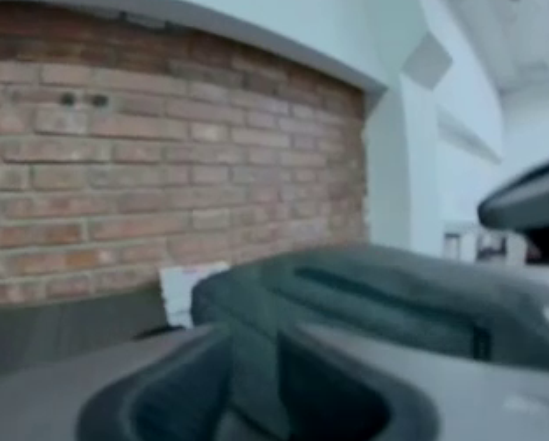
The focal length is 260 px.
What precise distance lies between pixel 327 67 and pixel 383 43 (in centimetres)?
40.0

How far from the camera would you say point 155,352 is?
77 mm

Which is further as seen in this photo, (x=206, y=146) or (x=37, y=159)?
(x=206, y=146)

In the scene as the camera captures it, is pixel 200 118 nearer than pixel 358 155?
Yes

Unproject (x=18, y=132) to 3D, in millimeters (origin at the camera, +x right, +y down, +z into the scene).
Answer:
(-519, -170, 376)

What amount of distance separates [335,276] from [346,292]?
0.02 m

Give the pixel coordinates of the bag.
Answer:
(425, 299)

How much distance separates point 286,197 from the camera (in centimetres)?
84.0

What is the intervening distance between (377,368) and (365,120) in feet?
3.98

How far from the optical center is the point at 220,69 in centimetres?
65.8

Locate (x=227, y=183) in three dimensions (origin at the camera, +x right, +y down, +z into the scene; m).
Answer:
(-0.128, -0.100, 0.699)

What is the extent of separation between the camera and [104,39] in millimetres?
459

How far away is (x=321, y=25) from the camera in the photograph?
2.380 ft

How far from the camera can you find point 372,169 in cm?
112.1

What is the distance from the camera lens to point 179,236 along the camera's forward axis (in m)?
0.62

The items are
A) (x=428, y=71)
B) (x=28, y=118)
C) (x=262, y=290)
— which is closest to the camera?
(x=262, y=290)

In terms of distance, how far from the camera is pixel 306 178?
0.89 m

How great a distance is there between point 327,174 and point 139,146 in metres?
0.66
